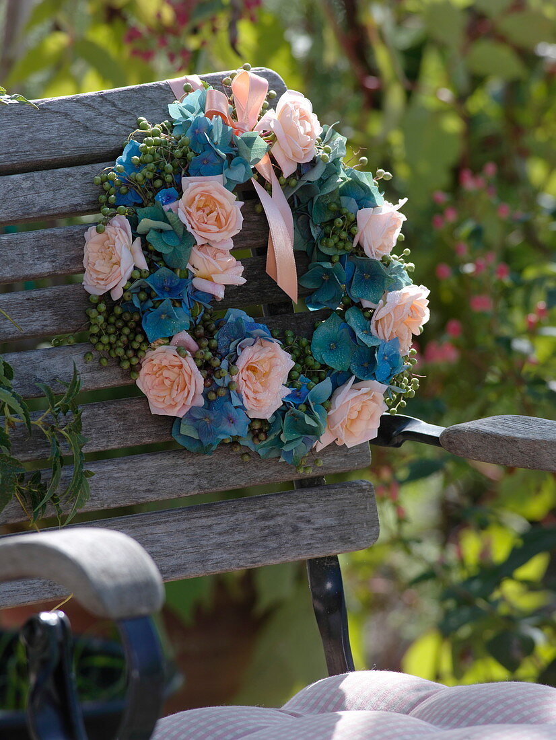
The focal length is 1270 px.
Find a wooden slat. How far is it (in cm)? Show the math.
Position in the image: (112, 373)
Endpoints: (15, 377), (328, 313)
Apparent size = √((328 - 15)² + (377 - 313)²) = 319 px
True size ≈ 25.5 cm
Distance from the camera = focal length × true size / apparent size = 1270 × 25.5 / 319 = 101.5 cm
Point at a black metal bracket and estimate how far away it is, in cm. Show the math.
Position in the image: (331, 613)
Endpoints: (320, 558), (341, 672)
Apparent size = √((341 - 320)² + (672 - 558)²) = 116 px
True size ≈ 9.9 cm
Distance from the camera = focal length × true size / apparent size = 1270 × 9.9 / 116 = 108.4 cm
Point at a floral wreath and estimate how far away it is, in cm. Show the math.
Position in the image: (198, 266)
Endpoints: (175, 88), (320, 461)
Apparent size = √((320 - 175)² + (461 - 88)²) = 400 px
True size ≈ 32.0 cm
Distance from the camera = focal length × true size / apparent size = 1270 × 32.0 / 400 = 101.6 cm
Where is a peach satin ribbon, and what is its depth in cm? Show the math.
Position in the image: (271, 202)
Endpoints: (233, 81), (295, 301)
Apparent size = √((295 - 233)² + (301 - 81)²) = 229 px
True size ≈ 18.5 cm
Distance from the camera = focal length × true size / apparent size = 1270 × 18.5 / 229 = 102.6 cm
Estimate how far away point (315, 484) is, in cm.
110.4
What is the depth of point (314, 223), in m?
1.047
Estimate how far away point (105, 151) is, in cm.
103.3
